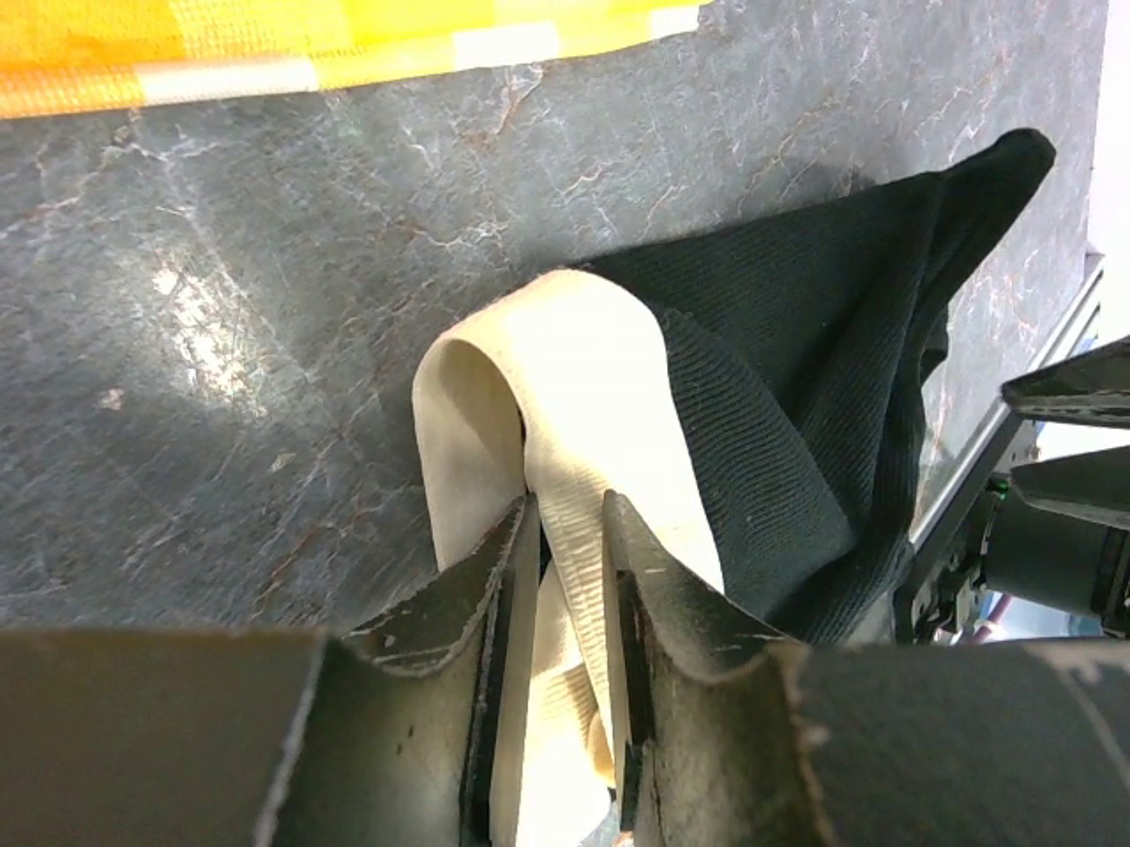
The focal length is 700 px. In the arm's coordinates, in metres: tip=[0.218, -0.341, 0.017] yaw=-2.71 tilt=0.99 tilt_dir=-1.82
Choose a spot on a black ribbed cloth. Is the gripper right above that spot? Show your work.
Black ribbed cloth: pixel (802, 318)
Where the gripper would land: (538, 503)
Gap right in the image ≈ 0.091 m
Gap up in the image ≈ 0.040 m
Image right, in the arm's axes = (cos(yaw), sin(yaw)) = (cos(-2.71), sin(-2.71)) = (-0.908, -0.418)
Image up, in the arm's axes = (-sin(yaw), cos(yaw)) = (0.418, -0.908)
Move = gap right * image right + gap up * image up = 0.091 * (-0.908, -0.418) + 0.040 * (0.418, -0.908) = (-0.066, -0.074) m
Target = tip + move = (0.218, -0.341) + (-0.066, -0.074) = (0.152, -0.415) m
Distance to move = sqrt((-0.066)^2 + (-0.074)^2) = 0.099 m
Lined up (within 0.02 m)? 0.099 >= 0.02, so no
